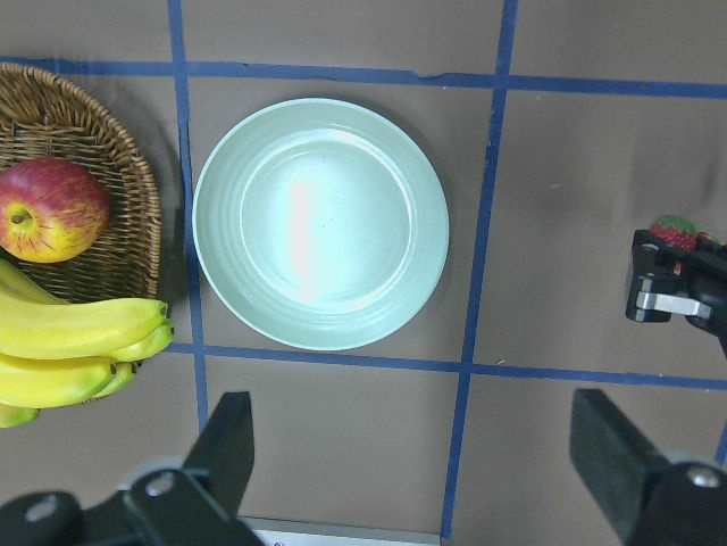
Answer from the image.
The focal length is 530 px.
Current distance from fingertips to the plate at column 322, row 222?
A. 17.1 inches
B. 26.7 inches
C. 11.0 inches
C.
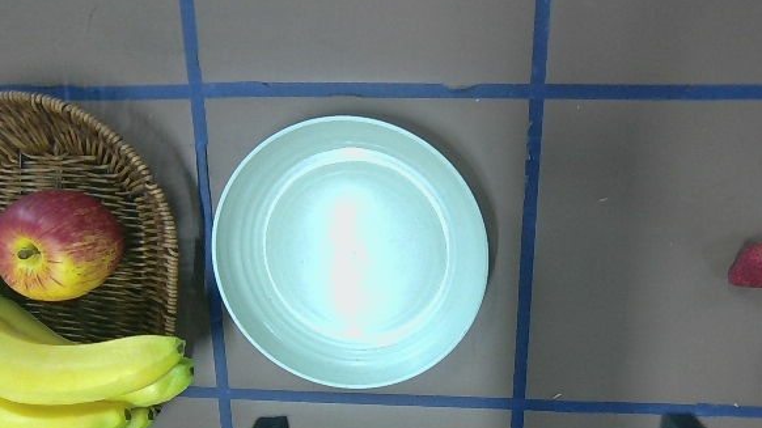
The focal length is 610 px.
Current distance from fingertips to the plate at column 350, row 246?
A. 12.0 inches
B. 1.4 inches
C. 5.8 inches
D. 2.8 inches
A.
